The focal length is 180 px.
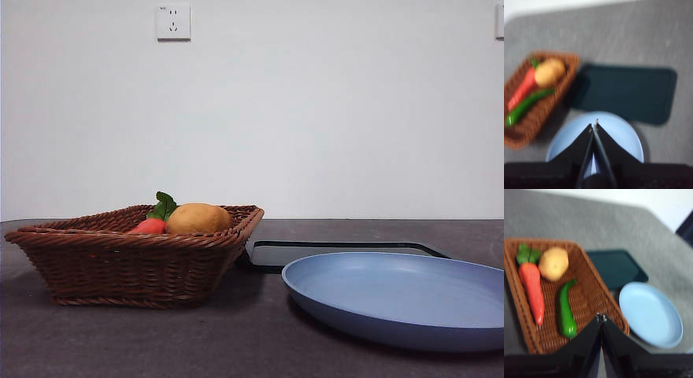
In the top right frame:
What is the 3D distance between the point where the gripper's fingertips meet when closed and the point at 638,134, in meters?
0.262

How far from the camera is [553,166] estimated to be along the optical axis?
2.21 inches

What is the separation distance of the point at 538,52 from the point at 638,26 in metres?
0.329

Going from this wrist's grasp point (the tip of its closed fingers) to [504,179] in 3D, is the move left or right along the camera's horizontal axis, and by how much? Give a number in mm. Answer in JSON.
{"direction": "left", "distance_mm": 24}

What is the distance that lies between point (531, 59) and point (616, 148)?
1.680 ft

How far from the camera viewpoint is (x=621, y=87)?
1.483 ft

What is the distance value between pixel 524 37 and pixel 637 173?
810 millimetres

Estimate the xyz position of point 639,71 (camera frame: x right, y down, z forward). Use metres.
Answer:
(0.107, -0.059, 0.466)

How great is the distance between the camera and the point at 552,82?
18.66 inches

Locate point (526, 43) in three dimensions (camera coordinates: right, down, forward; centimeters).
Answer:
(-29.5, -20.7, 71.5)

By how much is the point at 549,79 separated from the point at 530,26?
446 millimetres

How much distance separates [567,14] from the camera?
0.755m

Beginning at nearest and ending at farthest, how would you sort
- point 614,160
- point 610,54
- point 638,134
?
point 614,160, point 638,134, point 610,54

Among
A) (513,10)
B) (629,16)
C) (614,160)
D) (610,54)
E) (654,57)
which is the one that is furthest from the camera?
(513,10)

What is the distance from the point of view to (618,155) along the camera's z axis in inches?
3.37

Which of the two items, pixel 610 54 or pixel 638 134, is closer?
pixel 638 134

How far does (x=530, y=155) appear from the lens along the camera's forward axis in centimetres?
41.4

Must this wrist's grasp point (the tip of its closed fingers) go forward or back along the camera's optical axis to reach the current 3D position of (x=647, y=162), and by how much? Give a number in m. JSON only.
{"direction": "forward", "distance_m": 0.206}

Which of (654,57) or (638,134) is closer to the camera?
(638,134)

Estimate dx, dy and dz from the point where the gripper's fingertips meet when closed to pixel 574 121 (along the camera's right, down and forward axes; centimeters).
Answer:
(-5.2, 3.9, 28.4)

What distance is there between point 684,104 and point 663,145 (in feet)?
0.334

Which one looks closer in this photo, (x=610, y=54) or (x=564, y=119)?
(x=564, y=119)

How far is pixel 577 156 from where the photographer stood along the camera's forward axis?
0.084 meters

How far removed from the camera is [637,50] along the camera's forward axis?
516mm

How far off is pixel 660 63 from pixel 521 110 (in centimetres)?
38.5

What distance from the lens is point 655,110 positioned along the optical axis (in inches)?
15.49

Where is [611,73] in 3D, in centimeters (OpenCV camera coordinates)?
(3.6, -5.8, 48.9)
